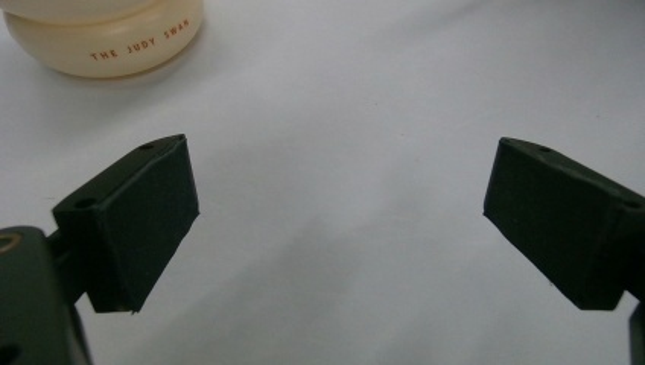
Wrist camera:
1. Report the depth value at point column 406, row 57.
20.4 cm.
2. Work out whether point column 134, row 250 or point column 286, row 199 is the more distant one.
Point column 286, row 199.
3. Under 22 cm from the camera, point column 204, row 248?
Yes.
